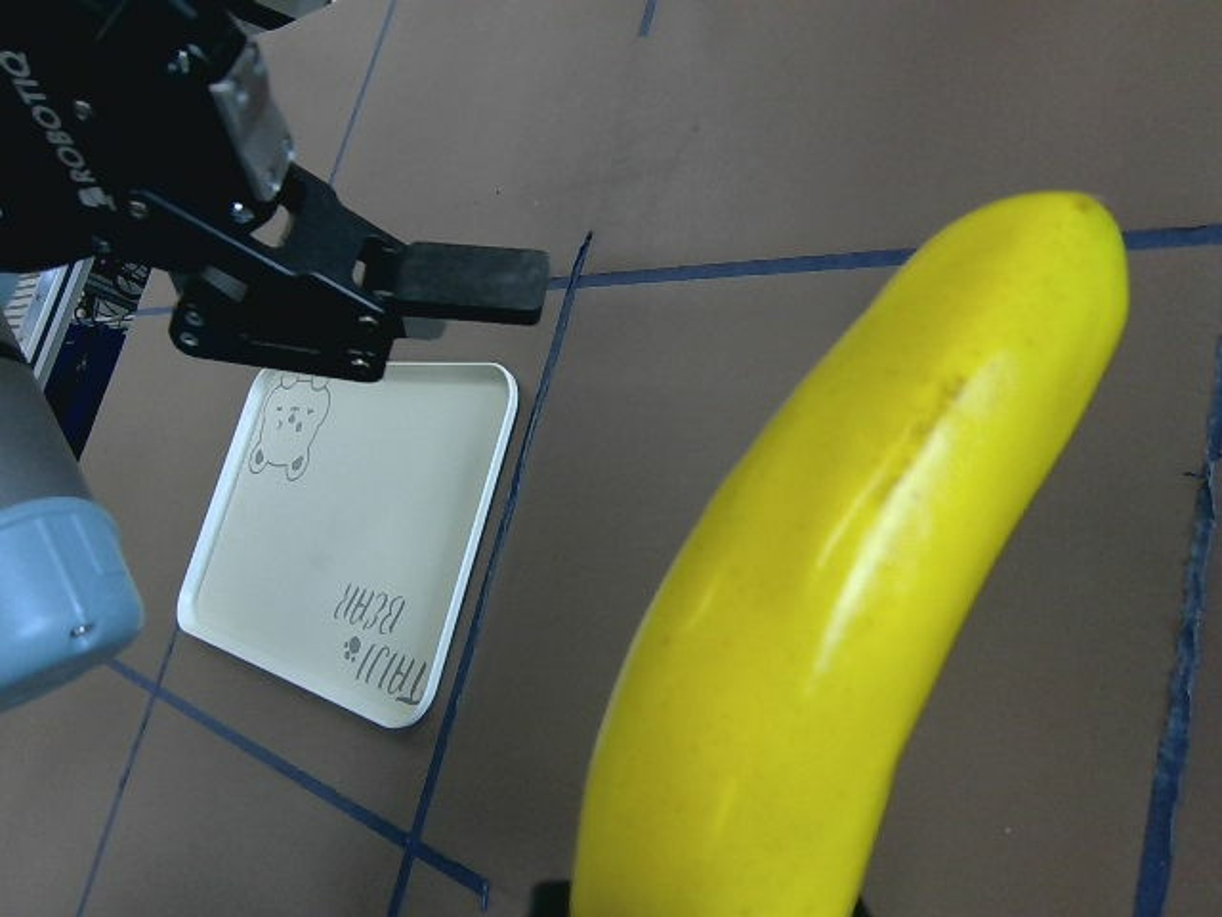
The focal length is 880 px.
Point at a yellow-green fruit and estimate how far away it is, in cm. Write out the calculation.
Location: (795, 639)
Endpoints: (712, 500), (963, 618)
Size in the image = √((963 − 712)² + (618 − 500)²) = 277 px
Real size ≈ 3.9 cm
Distance = focal length × real size / size in the image = 880 × 3.9 / 277 = 12.4 cm
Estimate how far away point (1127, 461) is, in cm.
38.1
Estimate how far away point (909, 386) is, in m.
0.13
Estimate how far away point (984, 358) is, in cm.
12.8
